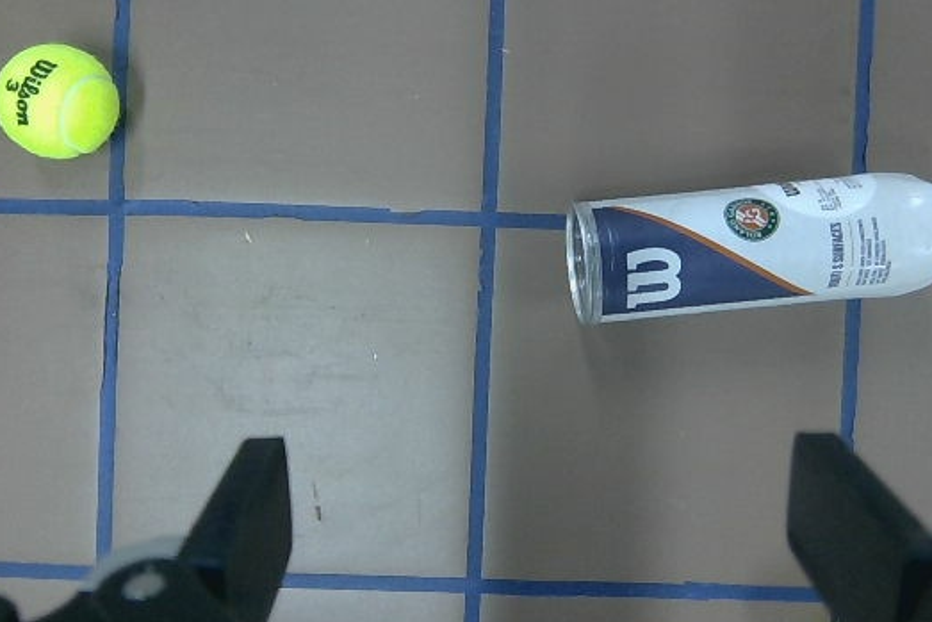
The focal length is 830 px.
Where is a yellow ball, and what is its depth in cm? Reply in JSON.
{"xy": [56, 100], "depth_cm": 47.6}
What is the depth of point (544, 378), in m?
0.539
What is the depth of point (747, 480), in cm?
54.2
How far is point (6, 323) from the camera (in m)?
0.533
